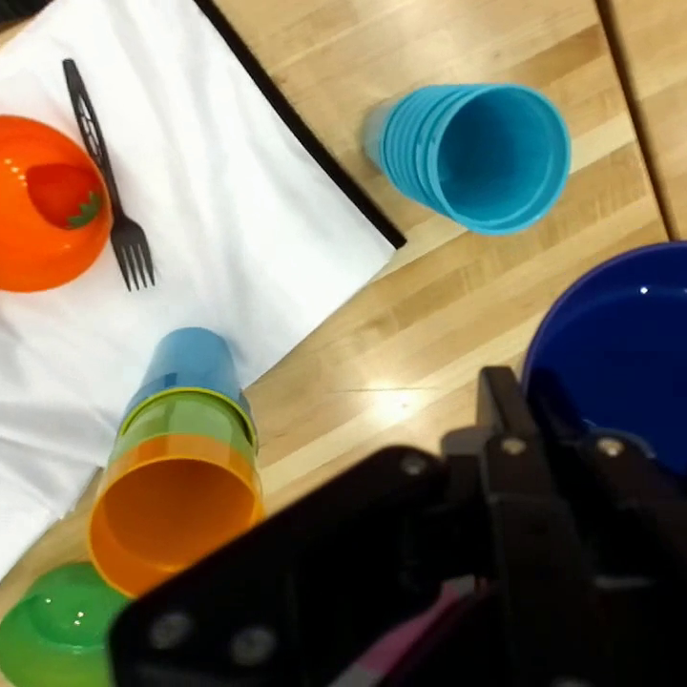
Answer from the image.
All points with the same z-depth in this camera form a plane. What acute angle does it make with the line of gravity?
69 degrees.
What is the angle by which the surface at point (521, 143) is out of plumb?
7 degrees.
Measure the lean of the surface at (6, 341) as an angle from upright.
89 degrees.
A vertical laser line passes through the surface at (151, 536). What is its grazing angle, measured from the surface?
24 degrees.
